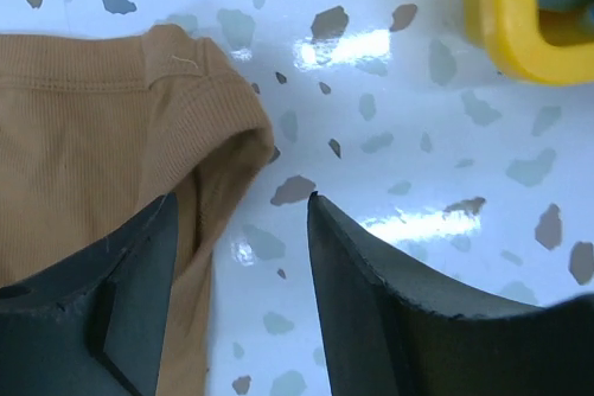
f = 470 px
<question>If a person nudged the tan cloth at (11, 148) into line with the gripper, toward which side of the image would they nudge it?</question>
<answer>right</answer>
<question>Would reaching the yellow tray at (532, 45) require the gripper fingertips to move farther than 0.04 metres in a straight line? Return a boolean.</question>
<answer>true</answer>
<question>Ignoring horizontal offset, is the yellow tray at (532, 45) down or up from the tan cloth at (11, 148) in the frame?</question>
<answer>up</answer>
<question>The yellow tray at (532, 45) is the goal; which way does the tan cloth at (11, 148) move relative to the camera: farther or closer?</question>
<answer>closer</answer>
